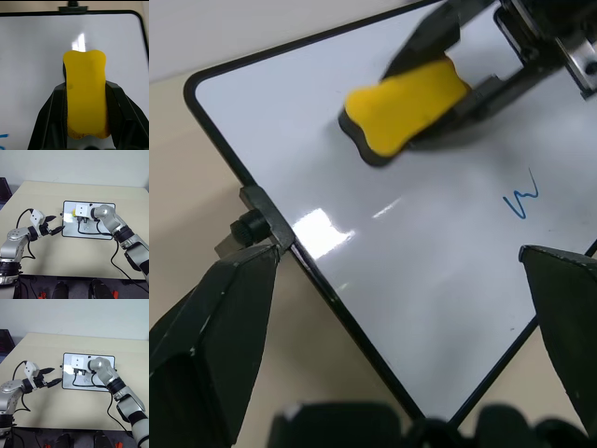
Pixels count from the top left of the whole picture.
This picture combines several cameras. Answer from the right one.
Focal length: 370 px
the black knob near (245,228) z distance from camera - 0.153 m
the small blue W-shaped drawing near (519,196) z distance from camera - 0.223 m
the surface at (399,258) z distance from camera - 0.180 m
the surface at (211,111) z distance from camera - 0.167 m
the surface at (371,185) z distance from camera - 0.186 m
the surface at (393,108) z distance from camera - 0.181 m
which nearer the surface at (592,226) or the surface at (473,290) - The surface at (473,290)
